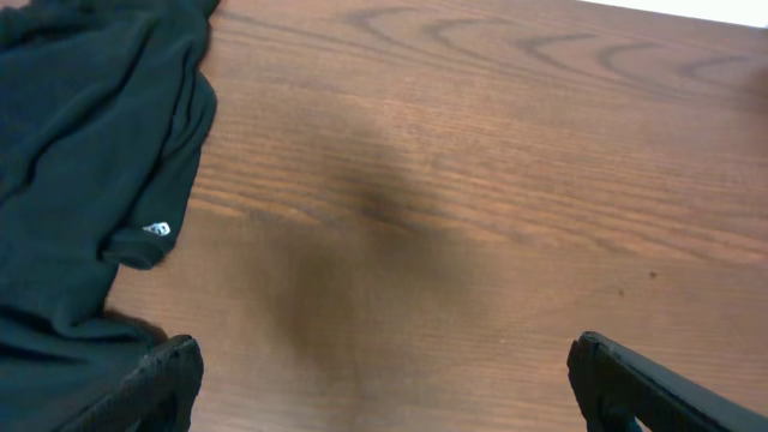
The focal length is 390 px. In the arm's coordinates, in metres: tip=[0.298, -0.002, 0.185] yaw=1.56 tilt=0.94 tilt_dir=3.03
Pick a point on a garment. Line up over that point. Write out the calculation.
Garment: pixel (108, 100)
Where the gripper would land: (345, 393)
Error right in the image: about -0.209 m
Error up in the image: about 0.216 m
Image right, in the arm's axes = (cos(yaw), sin(yaw)) = (cos(1.56), sin(1.56)) = (0.011, 1.000)
Image up, in the arm's axes = (-sin(yaw), cos(yaw)) = (-1.000, 0.011)
Move = error right * image right + error up * image up = -0.209 * (0.011, 1.000) + 0.216 * (-1.000, 0.011) = (-0.218, -0.207) m
Target = tip + move = (0.298, -0.002) + (-0.218, -0.207) = (0.080, -0.209) m
Length of the move = sqrt((-0.218)^2 + (-0.207)^2) = 0.301 m
Lined up before moving (within 0.02 m)? 0.301 >= 0.02, so no
